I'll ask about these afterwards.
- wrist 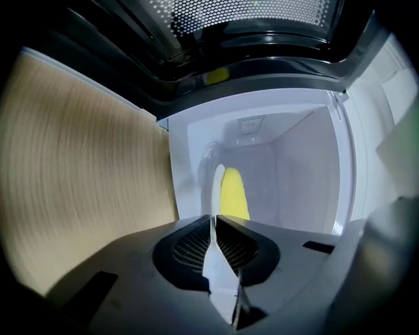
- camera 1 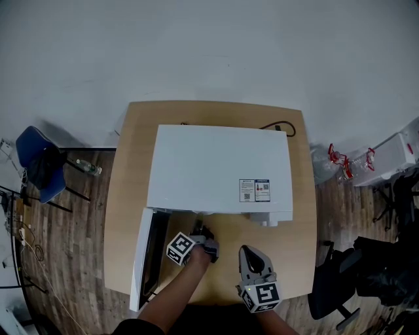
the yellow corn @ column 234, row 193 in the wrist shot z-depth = 0.141 meters
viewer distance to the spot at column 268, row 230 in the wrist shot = 0.060 meters
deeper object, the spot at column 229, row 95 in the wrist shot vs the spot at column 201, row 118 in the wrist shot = the spot at column 201, row 118 in the wrist shot
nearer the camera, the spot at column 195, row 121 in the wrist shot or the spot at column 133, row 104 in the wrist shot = the spot at column 133, row 104 in the wrist shot
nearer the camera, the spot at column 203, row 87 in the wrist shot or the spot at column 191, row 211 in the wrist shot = the spot at column 203, row 87 in the wrist shot
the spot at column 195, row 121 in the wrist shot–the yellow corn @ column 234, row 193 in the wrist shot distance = 0.111 meters
